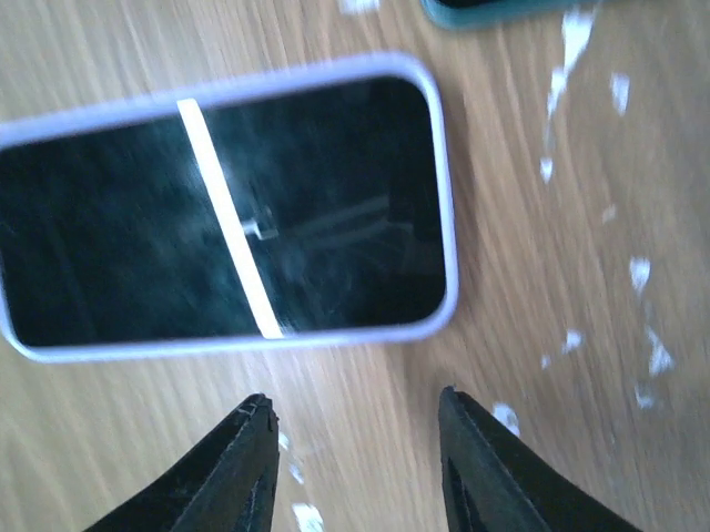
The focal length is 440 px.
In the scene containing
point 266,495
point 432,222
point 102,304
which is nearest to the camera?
point 266,495

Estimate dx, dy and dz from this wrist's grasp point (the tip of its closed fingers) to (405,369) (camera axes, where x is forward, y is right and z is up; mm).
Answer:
(39, 15, 1)

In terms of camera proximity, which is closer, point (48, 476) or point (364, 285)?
point (364, 285)

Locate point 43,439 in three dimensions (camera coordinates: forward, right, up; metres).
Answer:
(0.162, -0.118, -0.065)

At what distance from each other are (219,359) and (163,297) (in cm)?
2.7

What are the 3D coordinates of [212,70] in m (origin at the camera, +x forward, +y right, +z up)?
(0.134, -0.045, 0.061)

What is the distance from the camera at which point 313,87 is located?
122mm

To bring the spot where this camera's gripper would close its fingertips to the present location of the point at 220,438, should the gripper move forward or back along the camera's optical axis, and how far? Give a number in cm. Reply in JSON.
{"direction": "back", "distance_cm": 2.6}

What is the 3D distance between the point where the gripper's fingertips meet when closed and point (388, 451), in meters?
0.051

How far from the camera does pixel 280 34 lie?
5.08 inches

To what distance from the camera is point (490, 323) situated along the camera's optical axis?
0.128m

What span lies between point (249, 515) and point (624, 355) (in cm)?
10.7

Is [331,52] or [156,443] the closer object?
[331,52]

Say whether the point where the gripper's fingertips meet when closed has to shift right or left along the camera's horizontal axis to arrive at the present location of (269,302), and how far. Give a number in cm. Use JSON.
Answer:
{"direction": "left", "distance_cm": 2.8}

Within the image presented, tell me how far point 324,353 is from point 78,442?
0.103 m

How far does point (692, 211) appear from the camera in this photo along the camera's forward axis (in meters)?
0.115

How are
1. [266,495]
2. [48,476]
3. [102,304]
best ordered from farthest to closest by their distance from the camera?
1. [48,476]
2. [102,304]
3. [266,495]

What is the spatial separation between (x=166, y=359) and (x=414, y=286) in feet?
0.293

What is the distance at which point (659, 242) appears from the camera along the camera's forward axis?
0.386ft

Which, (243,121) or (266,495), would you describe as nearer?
(266,495)

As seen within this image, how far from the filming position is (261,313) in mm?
135

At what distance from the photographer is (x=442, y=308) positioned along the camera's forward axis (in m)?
0.125

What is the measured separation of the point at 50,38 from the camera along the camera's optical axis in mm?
143

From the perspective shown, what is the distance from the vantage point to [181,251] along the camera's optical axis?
13.6 centimetres

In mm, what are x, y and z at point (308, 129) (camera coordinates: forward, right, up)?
(124, -14, 40)

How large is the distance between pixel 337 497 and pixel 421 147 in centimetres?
11.5

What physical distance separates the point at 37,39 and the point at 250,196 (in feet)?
0.308
